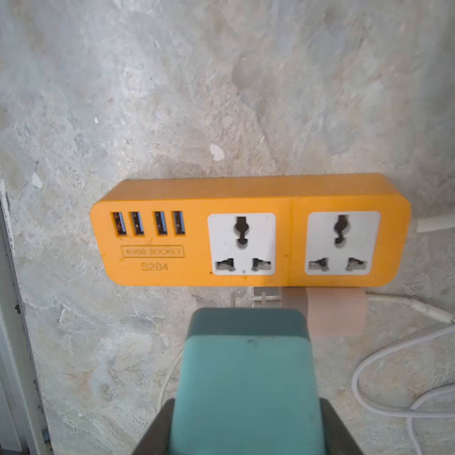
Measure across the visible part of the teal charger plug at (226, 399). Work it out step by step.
True size ≈ 3.8 cm
Edges: (175, 399), (318, 399)
Size in the image = 318 - 175 = 143 px
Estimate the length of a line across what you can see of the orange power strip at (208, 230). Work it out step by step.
True size ≈ 15.9 cm
Edges: (94, 230), (407, 230)
Size in the image = 407 - 94 = 313 px
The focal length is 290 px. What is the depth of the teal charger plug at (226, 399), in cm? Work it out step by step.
Depth = focal length × true size / size in the image = 290 × 3.8 / 143 = 7.7 cm
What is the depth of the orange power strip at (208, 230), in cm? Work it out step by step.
Depth = focal length × true size / size in the image = 290 × 15.9 / 313 = 14.7 cm
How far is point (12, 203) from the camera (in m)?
0.186
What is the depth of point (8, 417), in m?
0.283
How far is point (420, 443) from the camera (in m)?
0.268
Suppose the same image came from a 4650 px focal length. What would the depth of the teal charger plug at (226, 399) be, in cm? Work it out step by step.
Depth = focal length × true size / size in the image = 4650 × 3.8 / 143 = 123.6 cm
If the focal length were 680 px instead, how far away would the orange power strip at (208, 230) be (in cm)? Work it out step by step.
Depth = focal length × true size / size in the image = 680 × 15.9 / 313 = 34.5 cm
